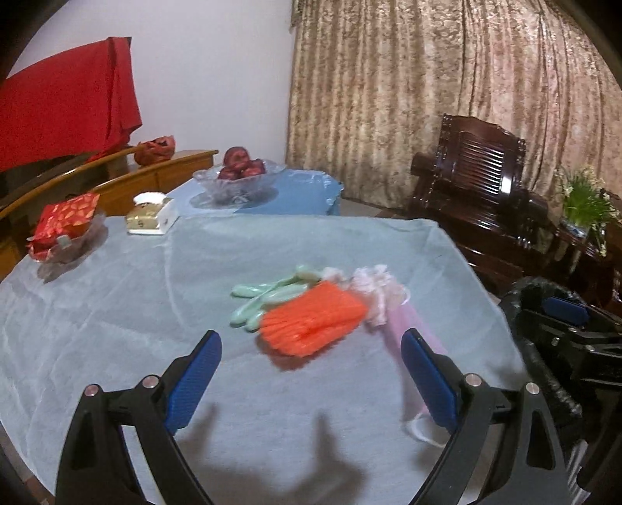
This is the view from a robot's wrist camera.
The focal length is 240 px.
The straight-line distance between the small white-and-gold box at <151, 215> and point <185, 250> is 14.3 cm.
The orange ridged foam sleeve at <312, 324> lies at roughly 20.5 cm from the camera.
Comparing how far the small white-and-gold box at <151, 215> and the table at <116, 303> are from the camera, the nearer is the table.
The depth at point <442, 201> is 127.5 cm.
As far as I can tell, the frilly white-pink scrap at <379, 288> is 25.9 cm from the camera.
